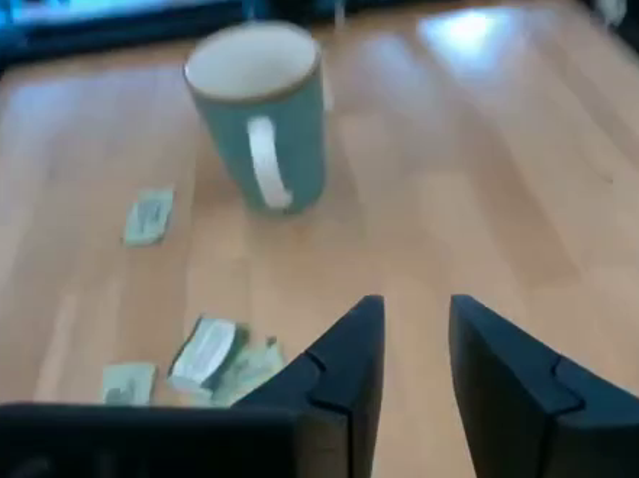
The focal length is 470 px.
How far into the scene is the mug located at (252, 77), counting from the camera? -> Maybe 31 cm.
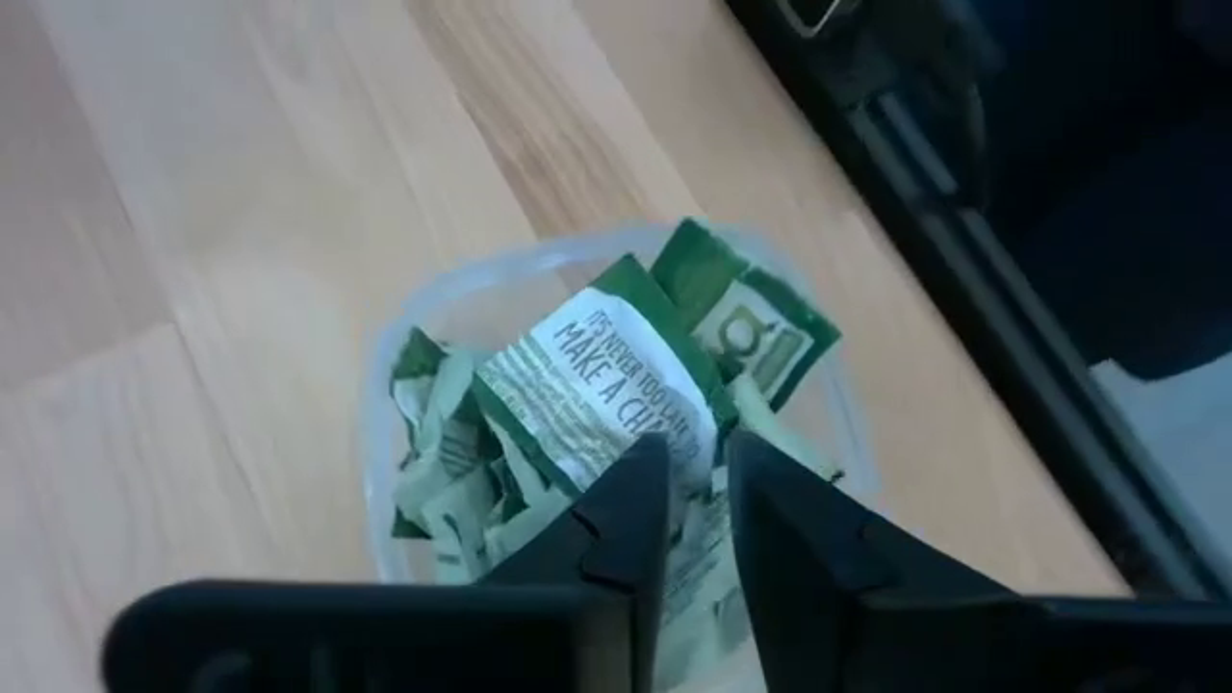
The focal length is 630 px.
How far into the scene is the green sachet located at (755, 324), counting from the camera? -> Maybe 11 cm.
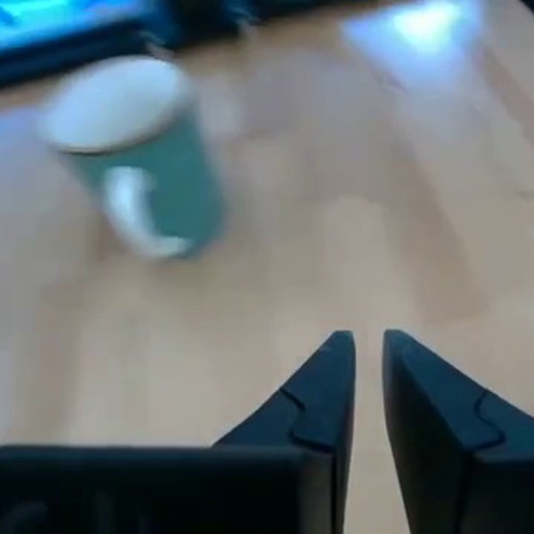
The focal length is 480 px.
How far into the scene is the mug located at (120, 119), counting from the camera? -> Maybe 29 cm.
